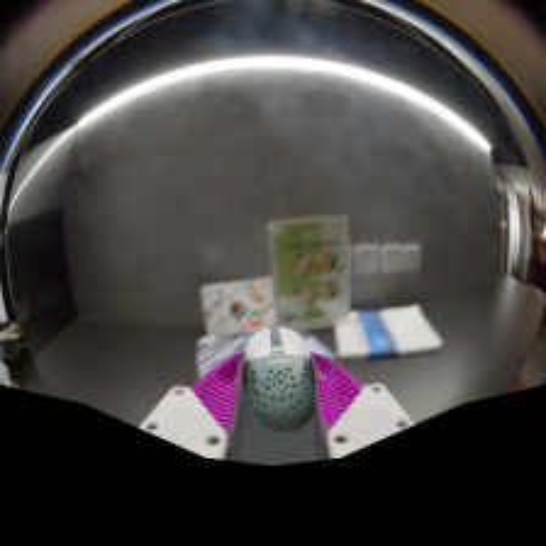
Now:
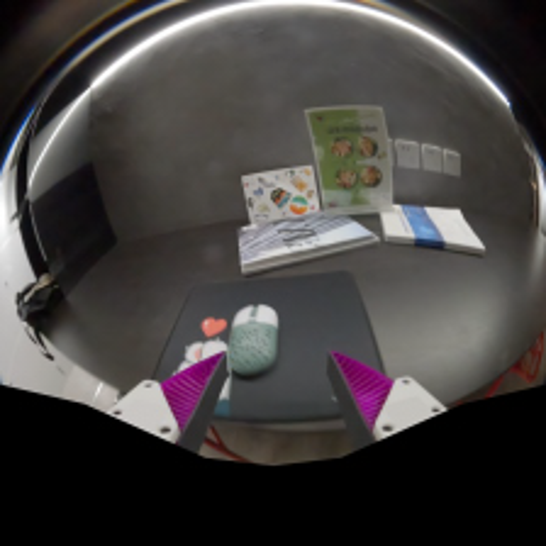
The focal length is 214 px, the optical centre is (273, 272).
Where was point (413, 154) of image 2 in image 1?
[372, 259]
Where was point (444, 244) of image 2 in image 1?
[398, 353]
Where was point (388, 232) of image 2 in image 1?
[343, 350]
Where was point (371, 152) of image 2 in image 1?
[330, 267]
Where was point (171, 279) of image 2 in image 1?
[134, 386]
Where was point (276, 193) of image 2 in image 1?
[235, 306]
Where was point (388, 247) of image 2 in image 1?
[343, 364]
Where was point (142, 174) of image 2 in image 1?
[106, 258]
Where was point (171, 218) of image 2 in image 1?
[131, 311]
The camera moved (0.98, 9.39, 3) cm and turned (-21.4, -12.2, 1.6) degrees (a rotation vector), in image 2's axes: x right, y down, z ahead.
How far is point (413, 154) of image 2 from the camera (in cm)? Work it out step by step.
Same point in image 1: (372, 259)
Lens distortion: too large to triangulate
Depth by eye ≈ 47.4 cm
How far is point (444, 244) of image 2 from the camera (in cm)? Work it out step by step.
Same point in image 1: (398, 353)
Lens distortion: too large to triangulate
Depth by eye ≈ 36.5 cm
